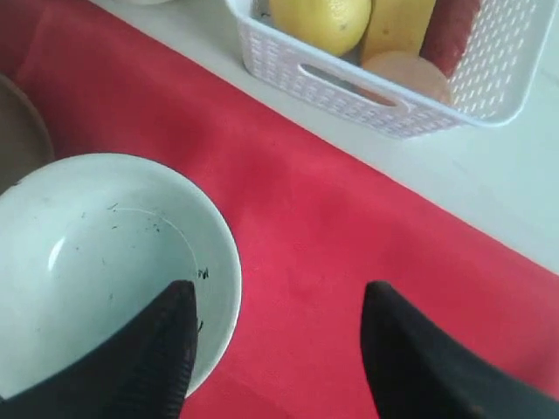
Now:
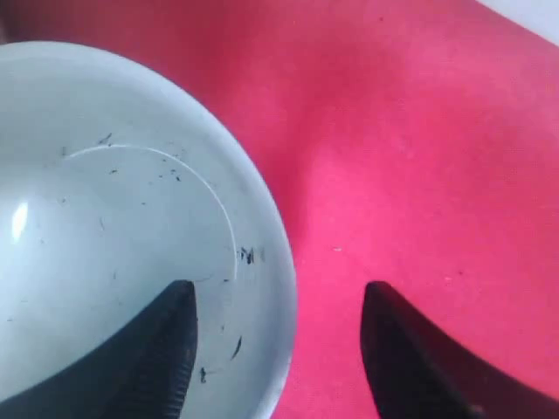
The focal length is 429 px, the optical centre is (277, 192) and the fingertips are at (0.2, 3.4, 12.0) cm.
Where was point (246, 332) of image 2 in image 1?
[205, 319]
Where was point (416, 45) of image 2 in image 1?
[293, 156]
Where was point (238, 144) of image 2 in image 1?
[210, 202]
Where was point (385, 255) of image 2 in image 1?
[282, 271]
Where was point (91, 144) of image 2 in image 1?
[102, 210]
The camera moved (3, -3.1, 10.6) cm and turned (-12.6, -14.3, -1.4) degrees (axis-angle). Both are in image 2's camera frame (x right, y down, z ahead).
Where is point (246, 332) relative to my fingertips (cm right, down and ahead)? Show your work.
Match in image 1: (205, 319)
Lens distortion: small
With the camera's turn undone = (205, 319) rotated by (12.6, 14.3, 1.4) degrees = (312, 220)
Shift in y = 220 − 332 = -112 px
Pixels from centre = 220 − 192 = 28 px
Depth = (focal length × move down − pixels from centre × move ahead) / shift = (429 × (-3.1) − 28 × 10.6) / (-112) = (-1329.9 − 296.8) / (-112) = -1626.7 / (-112) = 14.5 cm
Right of the camera = (x − centre x) × depth / focal length = (246 − 277) × 14.5 / 429 = -1.0 cm
Down from the camera = (y − centre y) × depth / focal length = (332 − 192) × 14.5 / 429 = 4.7 cm
From the fingertips = (right, down, depth) − fingertips = (-1.0, 4.7, 14.5) − (0.2, 3.4, 12.0) = (-1.2, 1.3, 2.5) cm
Between the fingers? no
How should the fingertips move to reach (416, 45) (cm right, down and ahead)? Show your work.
Match in image 1: (293, 156)
Lens distortion: small, but there's too little parallax to triangulate reliably
Depth ≈ 13.6 cm
Right of the camera = (x − centre x) × depth / focal length = (416 − 277) × 13.6 / 429 = 4.4 cm
Down from the camera = (y − centre y) × depth / focal length = (45 − 192) × 13.6 / 429 = -4.7 cm
From the fingertips = (right, down, depth) − fingertips = (4.4, -4.7, 13.6) − (0.2, 3.4, 12.0) = (4.2, -8.1, 1.6) cm
Between the fingers? no
